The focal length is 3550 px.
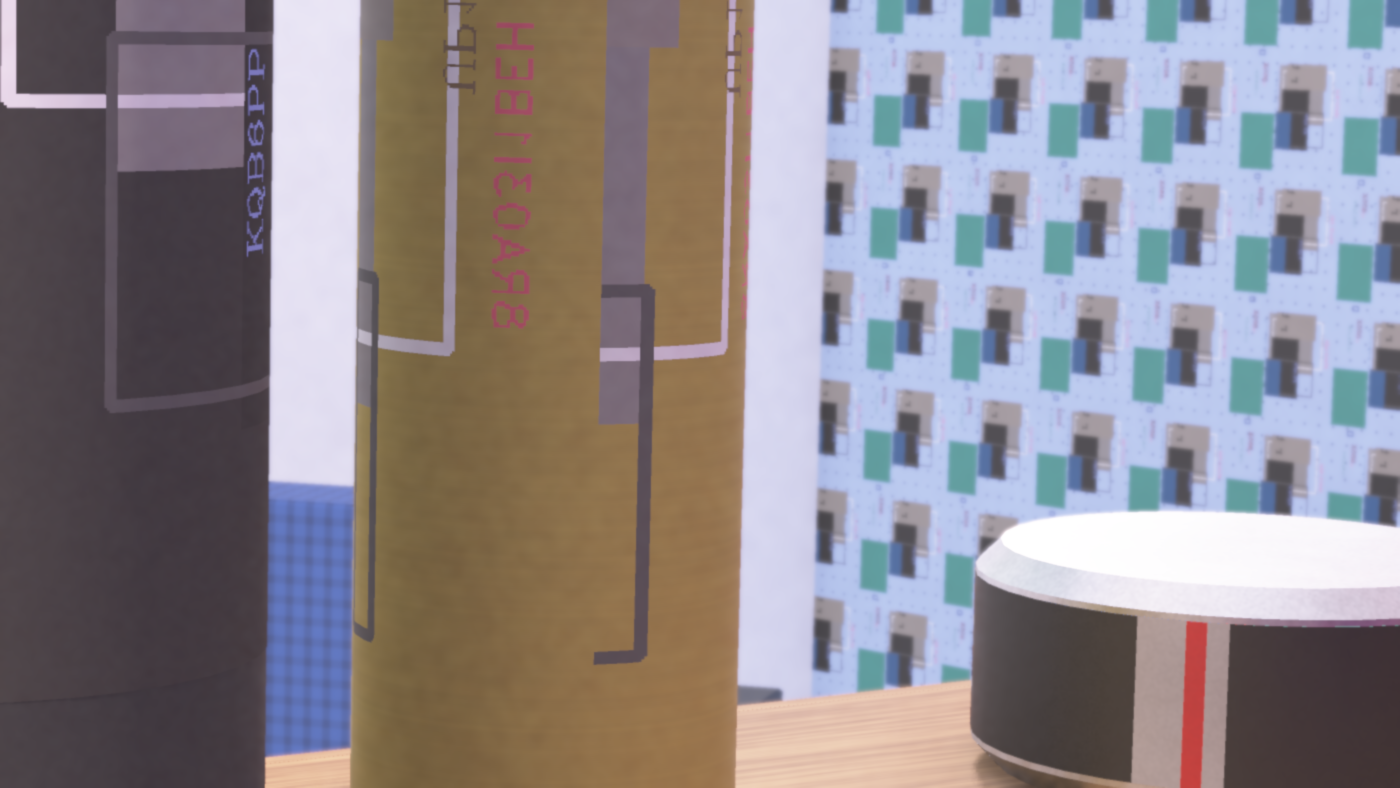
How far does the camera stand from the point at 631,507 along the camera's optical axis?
0.462 metres

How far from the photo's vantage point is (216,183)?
402mm

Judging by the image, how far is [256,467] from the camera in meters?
0.416

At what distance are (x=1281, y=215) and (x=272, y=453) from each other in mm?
1313

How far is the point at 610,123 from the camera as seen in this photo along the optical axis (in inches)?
17.92

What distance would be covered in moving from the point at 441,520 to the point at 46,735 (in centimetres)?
8.4

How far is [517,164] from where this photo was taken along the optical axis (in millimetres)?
455

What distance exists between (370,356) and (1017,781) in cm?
13.6

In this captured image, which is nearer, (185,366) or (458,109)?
(185,366)

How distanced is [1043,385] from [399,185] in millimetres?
4381

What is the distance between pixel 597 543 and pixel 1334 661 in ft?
0.398

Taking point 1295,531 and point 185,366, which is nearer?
point 185,366

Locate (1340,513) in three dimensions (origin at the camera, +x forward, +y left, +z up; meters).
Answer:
(4.488, -0.810, -0.151)

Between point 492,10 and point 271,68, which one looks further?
point 492,10

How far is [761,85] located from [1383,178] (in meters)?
0.955

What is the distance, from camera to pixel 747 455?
5.011 m

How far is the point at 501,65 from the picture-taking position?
454mm

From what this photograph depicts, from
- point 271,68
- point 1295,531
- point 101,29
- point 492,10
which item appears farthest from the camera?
point 1295,531

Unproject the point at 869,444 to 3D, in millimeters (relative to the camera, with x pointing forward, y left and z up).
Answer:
(5045, -241, -72)

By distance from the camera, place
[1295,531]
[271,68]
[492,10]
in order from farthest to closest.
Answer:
[1295,531] > [492,10] > [271,68]

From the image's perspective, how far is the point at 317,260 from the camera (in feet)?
14.506

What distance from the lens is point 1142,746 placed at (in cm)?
52.3

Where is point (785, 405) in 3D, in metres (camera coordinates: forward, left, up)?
(5.058, -0.122, -0.016)
